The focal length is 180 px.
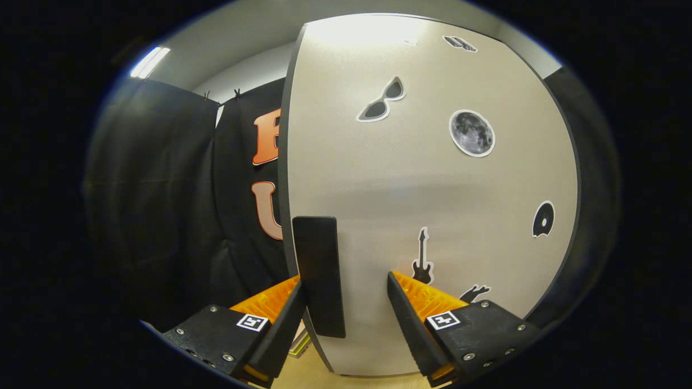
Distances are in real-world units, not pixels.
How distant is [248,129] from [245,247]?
0.67m

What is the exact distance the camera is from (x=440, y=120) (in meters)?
0.14

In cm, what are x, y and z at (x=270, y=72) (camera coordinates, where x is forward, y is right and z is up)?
(90.3, -51.4, 94.5)

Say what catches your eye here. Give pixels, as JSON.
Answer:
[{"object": "flat black handle", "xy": [320, 276]}, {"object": "ceiling lamp", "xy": [149, 62]}, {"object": "shoe cabinet door", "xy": [435, 186]}]

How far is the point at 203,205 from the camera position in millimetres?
720

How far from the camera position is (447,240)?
13.7 cm

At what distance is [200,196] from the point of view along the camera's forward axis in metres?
0.71

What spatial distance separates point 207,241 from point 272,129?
69.1cm

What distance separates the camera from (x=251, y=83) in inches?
36.29

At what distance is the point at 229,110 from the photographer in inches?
33.47

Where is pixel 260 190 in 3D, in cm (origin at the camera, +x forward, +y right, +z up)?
(73.3, -36.8, 2.1)

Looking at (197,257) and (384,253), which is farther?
(197,257)

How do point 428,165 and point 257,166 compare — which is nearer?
point 428,165

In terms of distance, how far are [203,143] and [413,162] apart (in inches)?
41.98

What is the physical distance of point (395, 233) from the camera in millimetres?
148

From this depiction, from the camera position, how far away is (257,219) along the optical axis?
28.78 inches

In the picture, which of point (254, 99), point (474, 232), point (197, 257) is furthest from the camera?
point (254, 99)

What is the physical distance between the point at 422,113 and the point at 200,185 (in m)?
1.00
